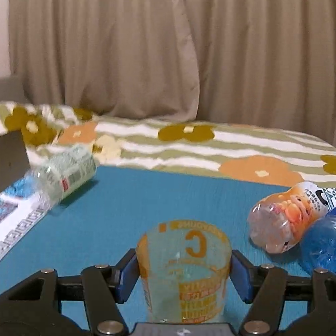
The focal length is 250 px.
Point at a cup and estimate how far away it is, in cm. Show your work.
Location: (183, 278)
Opposite edges: (140, 271), (229, 271)
Apparent size = 229 - 140 = 89 px
Real size ≈ 4.4 cm
Depth = focal length * real size / apparent size = 250 * 4.4 / 89 = 12.4 cm
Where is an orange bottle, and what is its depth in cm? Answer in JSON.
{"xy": [285, 218], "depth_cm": 22.7}
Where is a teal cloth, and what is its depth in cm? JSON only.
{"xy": [118, 218], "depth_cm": 32.8}
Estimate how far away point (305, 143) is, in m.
1.11
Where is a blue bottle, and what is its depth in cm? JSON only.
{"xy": [335, 238], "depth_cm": 19.9}
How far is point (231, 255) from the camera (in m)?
0.12
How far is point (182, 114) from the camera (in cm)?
123.8
